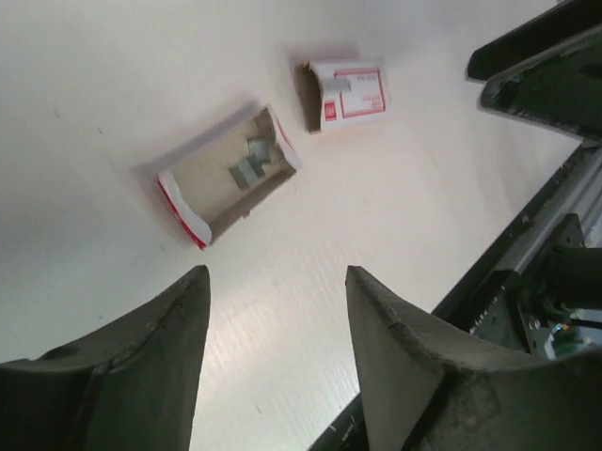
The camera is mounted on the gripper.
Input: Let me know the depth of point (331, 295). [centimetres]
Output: 24.0
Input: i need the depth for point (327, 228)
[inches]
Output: 9.6
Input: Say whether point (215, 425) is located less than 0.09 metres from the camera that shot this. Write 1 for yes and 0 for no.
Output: 0
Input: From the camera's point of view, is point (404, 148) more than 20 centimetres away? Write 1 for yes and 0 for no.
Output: 1
